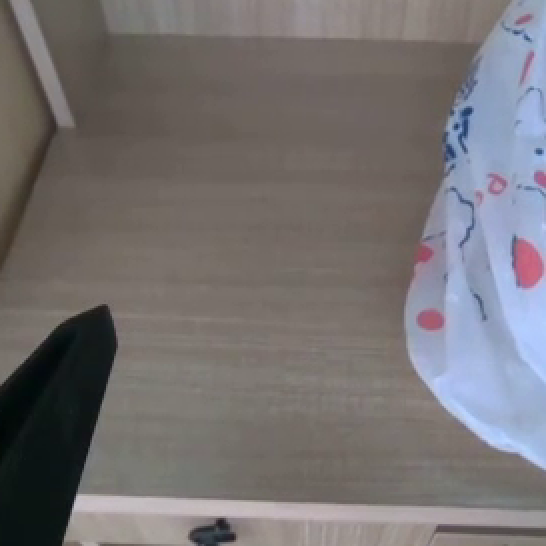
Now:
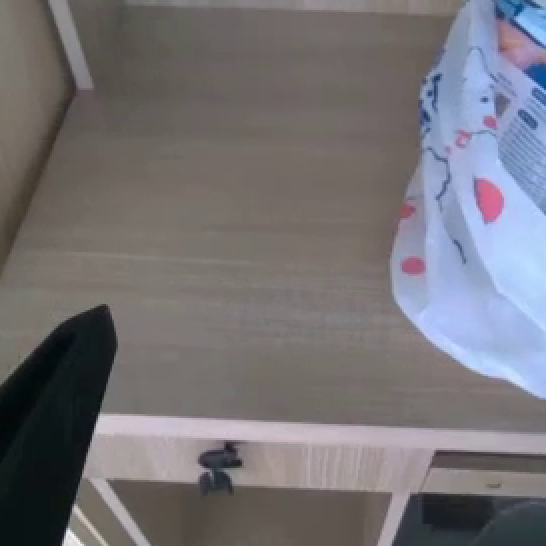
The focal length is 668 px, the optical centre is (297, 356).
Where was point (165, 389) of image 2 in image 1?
[151, 466]
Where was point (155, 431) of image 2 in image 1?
[141, 511]
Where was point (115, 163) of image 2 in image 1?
[97, 209]
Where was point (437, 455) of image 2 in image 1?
[440, 528]
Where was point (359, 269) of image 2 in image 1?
[358, 325]
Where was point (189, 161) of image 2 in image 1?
[176, 205]
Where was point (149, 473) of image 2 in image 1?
[139, 539]
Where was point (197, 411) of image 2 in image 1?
[186, 491]
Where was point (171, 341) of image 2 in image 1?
[158, 410]
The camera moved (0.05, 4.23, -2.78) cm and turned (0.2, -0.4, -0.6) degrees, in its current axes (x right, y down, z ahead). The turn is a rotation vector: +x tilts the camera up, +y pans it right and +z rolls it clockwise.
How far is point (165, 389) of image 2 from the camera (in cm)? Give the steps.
In image 1: (151, 466)
Lens distortion: small
Corrected for the turn = (151, 466) rotated by (-0.2, 0.4, 0.6) degrees = (155, 467)
Disparity in y = 467 - 389 = 78 px
Pixels from centre = 467 - 356 = 111 px
Depth = (focal length * move down - pixels from centre * move ahead) / disparity = (668 * 4.23 - 111 * (-2.78)) / 78 = (2825.64 - (-308.58)) / 78 = 3134.22 / 78 = 40.2 cm
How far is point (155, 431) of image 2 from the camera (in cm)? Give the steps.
In image 1: (141, 511)
Lens distortion: small
Corrected for the turn = (141, 511) rotated by (-0.2, 0.4, 0.6) degrees = (144, 512)
Disparity in y = 512 - 431 = 81 px
Pixels from centre = 512 - 356 = 156 px
Depth = (focal length * move down - pixels from centre * move ahead) / disparity = (668 * 4.23 - 156 * (-2.78)) / 81 = (2825.64 - (-433.68)) / 81 = 3259.32 / 81 = 40.2 cm
